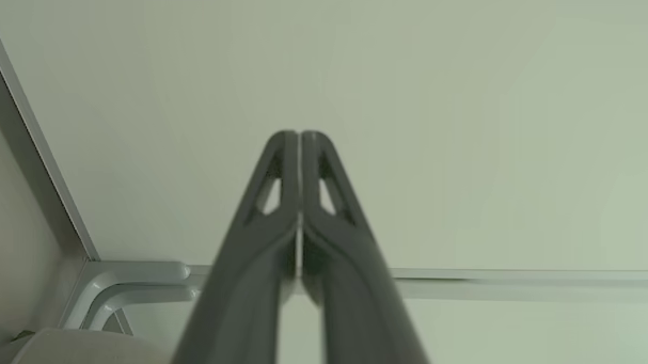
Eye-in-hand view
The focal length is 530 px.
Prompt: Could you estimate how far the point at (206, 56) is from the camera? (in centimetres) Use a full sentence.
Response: In this image, the depth of the point at (206, 56) is roughly 63.9 cm.

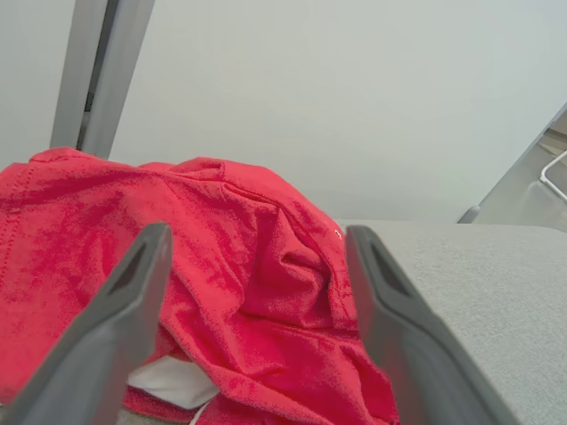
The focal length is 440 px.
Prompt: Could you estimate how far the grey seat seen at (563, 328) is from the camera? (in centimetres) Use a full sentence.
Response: In this image, the depth of the grey seat seen at (563, 328) is roughly 55.1 cm.

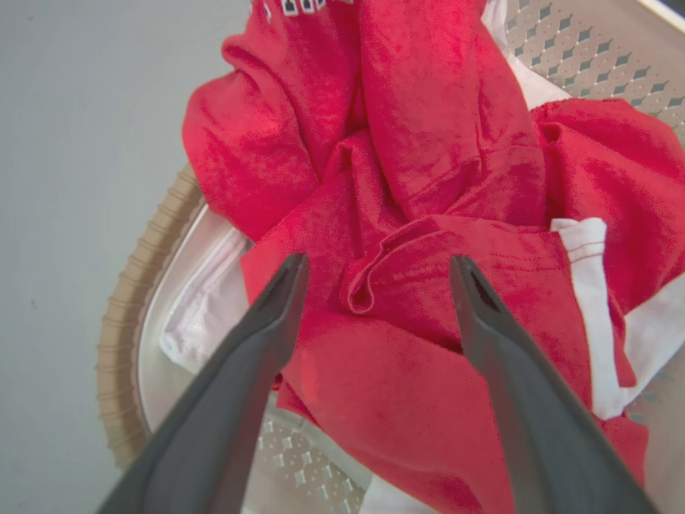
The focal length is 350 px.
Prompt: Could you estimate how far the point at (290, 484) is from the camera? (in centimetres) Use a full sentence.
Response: In this image, the depth of the point at (290, 484) is roughly 14.9 cm.

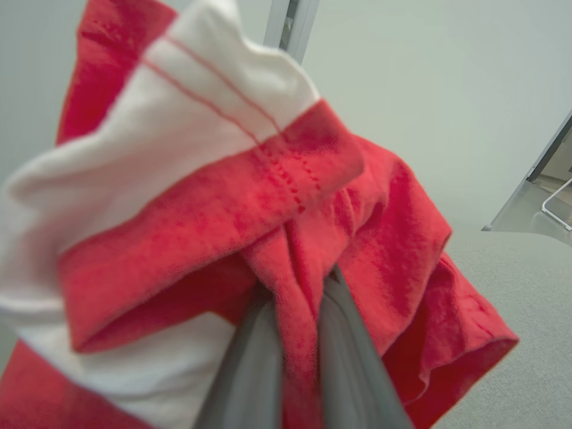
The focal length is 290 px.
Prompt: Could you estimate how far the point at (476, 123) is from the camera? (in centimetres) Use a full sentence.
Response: In this image, the depth of the point at (476, 123) is roughly 81.7 cm.

